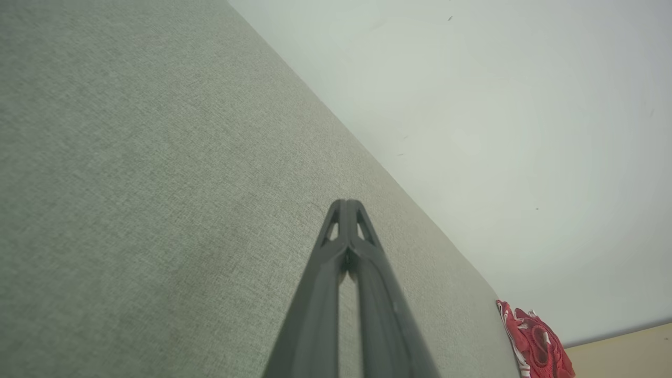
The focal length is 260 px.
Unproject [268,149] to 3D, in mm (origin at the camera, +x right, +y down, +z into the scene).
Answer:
(-64, -25, 233)

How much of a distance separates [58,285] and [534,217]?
3.009 ft

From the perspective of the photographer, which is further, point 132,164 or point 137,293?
point 132,164

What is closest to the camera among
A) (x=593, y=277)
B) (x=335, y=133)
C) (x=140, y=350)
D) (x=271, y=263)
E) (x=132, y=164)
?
(x=140, y=350)

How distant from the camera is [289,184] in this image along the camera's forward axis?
0.230 m

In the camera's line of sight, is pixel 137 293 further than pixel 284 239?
No

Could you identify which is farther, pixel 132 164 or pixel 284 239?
pixel 284 239

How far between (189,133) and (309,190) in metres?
0.110

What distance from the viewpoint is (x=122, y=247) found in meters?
0.122

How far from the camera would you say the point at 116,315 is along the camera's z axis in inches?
4.27

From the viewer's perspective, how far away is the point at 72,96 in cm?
13.9

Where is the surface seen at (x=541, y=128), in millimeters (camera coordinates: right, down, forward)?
(462, -112, 577)

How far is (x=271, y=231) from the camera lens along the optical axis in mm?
190

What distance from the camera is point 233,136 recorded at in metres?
0.212

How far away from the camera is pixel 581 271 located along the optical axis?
811 millimetres

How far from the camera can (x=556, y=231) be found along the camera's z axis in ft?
2.419

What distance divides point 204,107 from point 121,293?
14.5 centimetres

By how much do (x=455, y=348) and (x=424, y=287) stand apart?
0.077 meters

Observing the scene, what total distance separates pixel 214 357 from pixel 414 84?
569mm

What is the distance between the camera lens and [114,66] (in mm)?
168

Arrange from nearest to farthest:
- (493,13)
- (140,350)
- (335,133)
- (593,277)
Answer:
1. (140,350)
2. (335,133)
3. (493,13)
4. (593,277)

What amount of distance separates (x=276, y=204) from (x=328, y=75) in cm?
43.6

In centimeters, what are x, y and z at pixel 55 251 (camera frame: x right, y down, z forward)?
(-12.3, 3.3, 10.3)
